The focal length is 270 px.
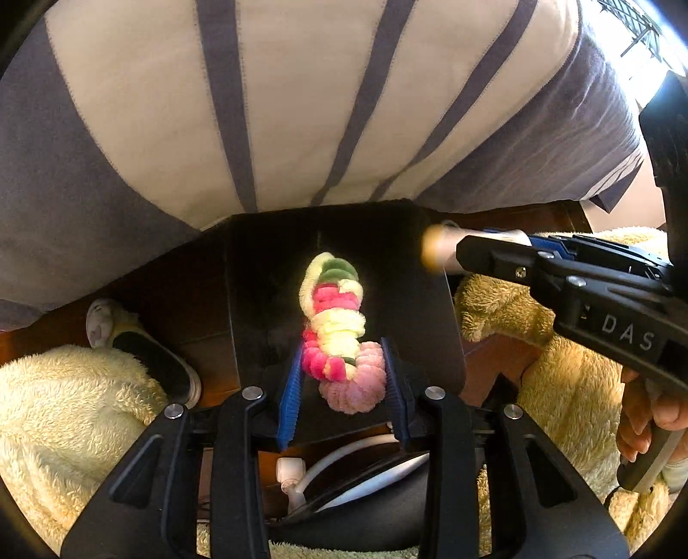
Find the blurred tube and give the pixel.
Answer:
(435, 252)

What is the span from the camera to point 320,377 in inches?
3.95

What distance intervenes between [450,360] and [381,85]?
0.22 m

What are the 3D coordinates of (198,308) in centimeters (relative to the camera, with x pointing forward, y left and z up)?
(36.4, 22.7, -4.9)

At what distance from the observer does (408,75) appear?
0.08 meters

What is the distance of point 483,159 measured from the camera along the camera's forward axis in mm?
162

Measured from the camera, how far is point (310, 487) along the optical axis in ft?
0.90

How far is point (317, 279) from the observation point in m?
0.12

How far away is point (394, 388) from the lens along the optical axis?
8.4 cm

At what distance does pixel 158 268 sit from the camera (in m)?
0.36

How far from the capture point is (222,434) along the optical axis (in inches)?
2.20

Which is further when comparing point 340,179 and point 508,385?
point 508,385

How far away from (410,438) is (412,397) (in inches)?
0.61

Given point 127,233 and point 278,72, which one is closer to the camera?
point 278,72

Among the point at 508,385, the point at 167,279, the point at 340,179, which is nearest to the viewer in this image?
the point at 340,179

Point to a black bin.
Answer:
(266, 276)

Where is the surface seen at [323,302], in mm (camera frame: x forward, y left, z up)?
(115, 9, -11)

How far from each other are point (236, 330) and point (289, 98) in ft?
0.54

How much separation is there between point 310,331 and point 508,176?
21.0cm
